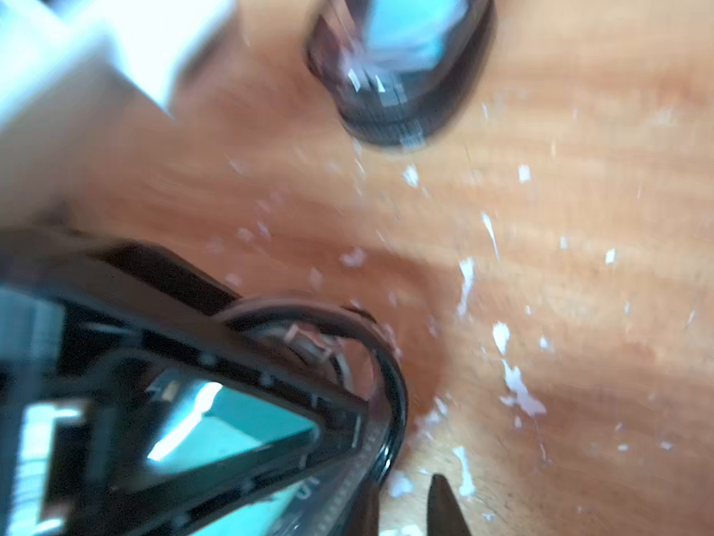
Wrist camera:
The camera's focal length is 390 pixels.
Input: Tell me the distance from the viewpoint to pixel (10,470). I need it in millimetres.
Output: 72
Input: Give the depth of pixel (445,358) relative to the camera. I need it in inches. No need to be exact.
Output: 6
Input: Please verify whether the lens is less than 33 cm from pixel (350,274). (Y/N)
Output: Y
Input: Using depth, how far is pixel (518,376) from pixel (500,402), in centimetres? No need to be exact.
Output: 1
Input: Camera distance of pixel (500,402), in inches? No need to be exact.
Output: 5
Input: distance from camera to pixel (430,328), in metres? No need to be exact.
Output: 0.16
